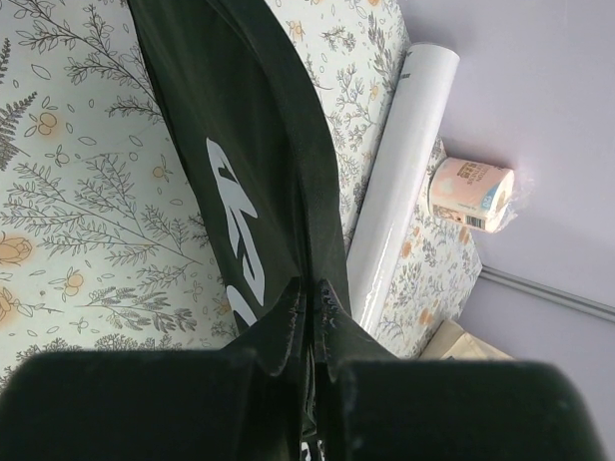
Query: Need the closer of the surface at (171, 101) and the surface at (593, 16) to the camera.
A) the surface at (171, 101) B) the surface at (593, 16)
Result: A
Query: How far back from the lens is the surface at (502, 15)?
A) 41.6 cm B) 84.8 cm
Result: A
Query: The surface at (582, 70): more than 63 cm from the lens or not?
A) No B) Yes
Result: A
Query: Estimate depth: the surface at (366, 372).
A) 1.6 cm B) 3.3 cm
Result: B
Query: Answer this for the image: the surface at (297, 42) closer to the camera than the surface at (61, 158)?
A) Yes B) No
Result: B
Query: Next, the distance between the surface at (171, 101) and the surface at (502, 15).
A) 36.9 cm B) 170.5 cm C) 61.5 cm D) 102.4 cm
Result: A
Query: Please estimate how far the surface at (297, 42) lies from the surface at (582, 70).
A) 31.6 cm B) 80.8 cm C) 50.6 cm D) 19.8 cm
Result: A
